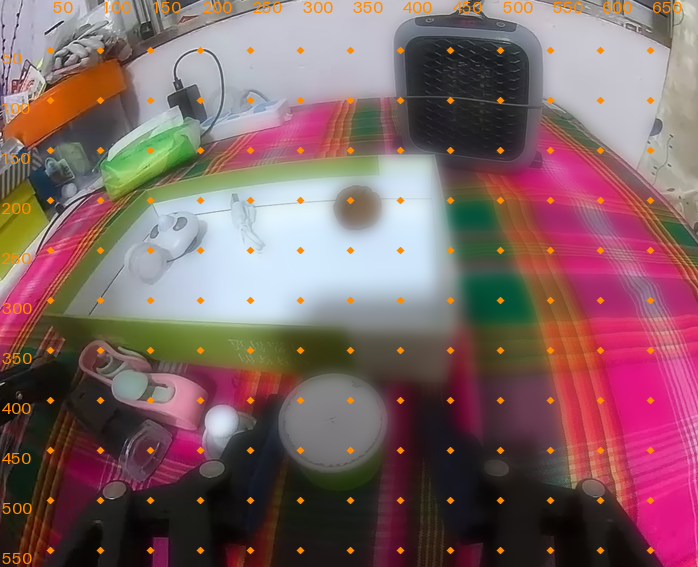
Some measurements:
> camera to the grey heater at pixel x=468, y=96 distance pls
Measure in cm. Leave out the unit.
21.8
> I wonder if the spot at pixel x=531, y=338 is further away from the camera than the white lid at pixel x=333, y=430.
yes
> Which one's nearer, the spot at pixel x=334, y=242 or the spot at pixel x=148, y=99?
spot at pixel x=334, y=242
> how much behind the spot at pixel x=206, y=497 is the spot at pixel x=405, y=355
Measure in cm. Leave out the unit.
6.0
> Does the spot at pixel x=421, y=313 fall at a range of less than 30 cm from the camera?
yes
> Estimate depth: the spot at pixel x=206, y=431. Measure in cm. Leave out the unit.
11.5
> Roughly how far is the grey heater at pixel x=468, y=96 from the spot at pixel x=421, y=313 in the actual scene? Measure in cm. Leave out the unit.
17.6
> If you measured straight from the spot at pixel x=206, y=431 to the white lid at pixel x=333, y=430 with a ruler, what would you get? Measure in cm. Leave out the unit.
5.6
